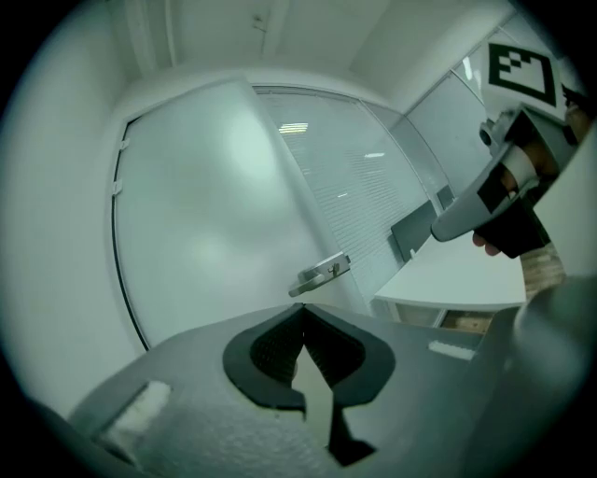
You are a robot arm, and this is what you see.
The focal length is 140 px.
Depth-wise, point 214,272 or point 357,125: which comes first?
Point 214,272, I think.
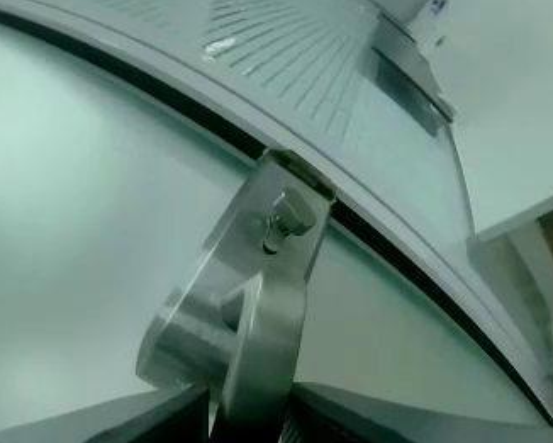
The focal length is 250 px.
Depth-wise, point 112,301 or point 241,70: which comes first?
Point 112,301, I think.
